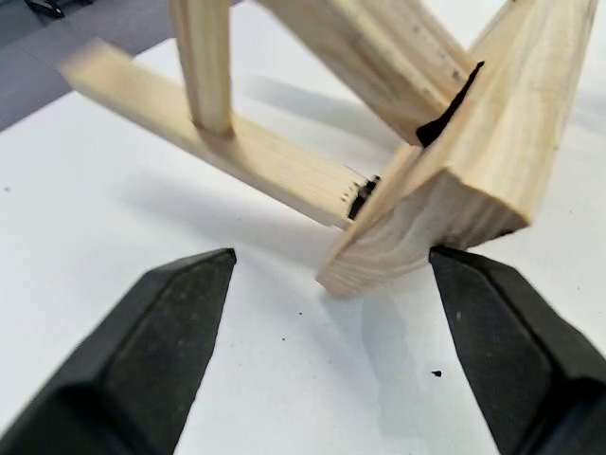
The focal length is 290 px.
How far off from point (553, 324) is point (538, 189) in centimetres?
3.1

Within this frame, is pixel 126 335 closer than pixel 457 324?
Yes

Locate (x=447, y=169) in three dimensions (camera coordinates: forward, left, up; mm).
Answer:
(66, -31, 17)

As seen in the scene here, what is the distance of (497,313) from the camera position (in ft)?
0.207

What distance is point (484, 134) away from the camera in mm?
71

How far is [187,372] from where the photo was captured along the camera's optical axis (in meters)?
0.070

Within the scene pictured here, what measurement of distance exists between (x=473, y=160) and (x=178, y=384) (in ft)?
0.282

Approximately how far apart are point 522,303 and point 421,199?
1.30 inches

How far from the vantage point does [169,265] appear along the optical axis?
0.238ft

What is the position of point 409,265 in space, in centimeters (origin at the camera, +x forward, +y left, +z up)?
(10.7, -3.7, -0.9)

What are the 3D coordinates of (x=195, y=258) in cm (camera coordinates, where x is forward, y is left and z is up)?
(8.2, 3.3, -0.5)

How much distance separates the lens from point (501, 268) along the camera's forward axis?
0.069 metres

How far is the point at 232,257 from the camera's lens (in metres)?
0.099

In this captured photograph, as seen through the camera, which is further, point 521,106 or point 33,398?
point 521,106

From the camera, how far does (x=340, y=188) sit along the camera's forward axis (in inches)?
5.90

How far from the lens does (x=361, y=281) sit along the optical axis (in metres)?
0.129

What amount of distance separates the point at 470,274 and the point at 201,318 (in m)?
0.071

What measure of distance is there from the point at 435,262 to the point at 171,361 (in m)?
0.075

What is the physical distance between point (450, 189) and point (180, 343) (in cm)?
7.4

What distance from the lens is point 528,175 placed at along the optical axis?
0.222 ft
